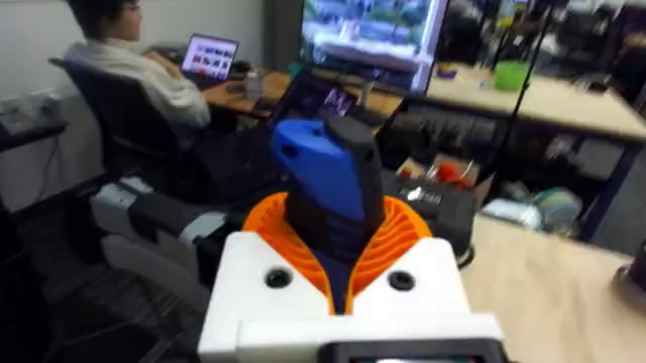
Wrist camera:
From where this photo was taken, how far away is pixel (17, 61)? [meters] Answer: About 1.685 meters.
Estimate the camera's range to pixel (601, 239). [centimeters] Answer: Roughly 224.9 centimeters from the viewpoint.
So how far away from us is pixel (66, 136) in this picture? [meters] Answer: Depth: 2.014 meters.
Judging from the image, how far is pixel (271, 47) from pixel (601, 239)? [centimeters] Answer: approx 279.8 centimeters
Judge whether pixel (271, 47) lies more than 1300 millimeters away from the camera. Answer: yes
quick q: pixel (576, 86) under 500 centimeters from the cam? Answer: yes
